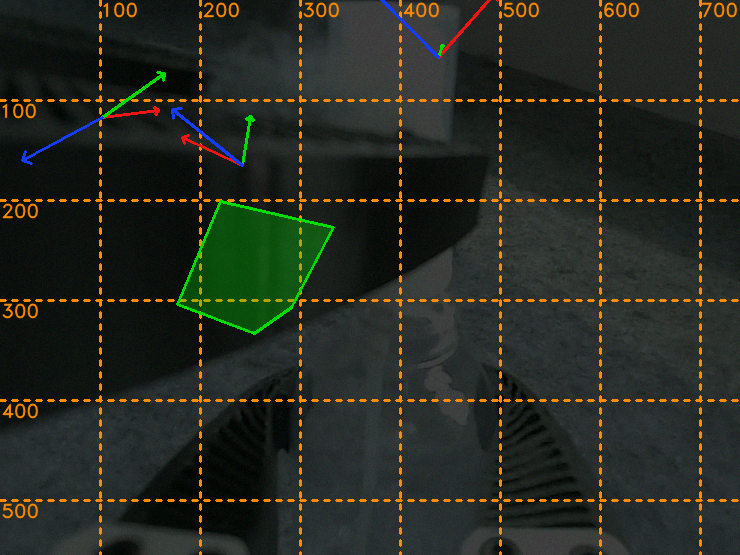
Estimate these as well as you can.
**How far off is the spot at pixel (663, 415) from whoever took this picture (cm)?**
20.9 centimetres

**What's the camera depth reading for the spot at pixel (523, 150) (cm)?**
34.7 centimetres

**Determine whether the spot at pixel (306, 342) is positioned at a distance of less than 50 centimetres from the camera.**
Yes

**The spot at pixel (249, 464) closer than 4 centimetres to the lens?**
No

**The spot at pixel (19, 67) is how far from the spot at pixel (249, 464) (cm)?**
7.2 centimetres

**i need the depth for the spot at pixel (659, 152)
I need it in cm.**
35.5 centimetres

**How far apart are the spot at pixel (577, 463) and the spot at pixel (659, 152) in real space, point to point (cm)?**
33.2 centimetres

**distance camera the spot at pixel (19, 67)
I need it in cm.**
7.7 centimetres

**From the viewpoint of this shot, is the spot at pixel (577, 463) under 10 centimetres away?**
Yes

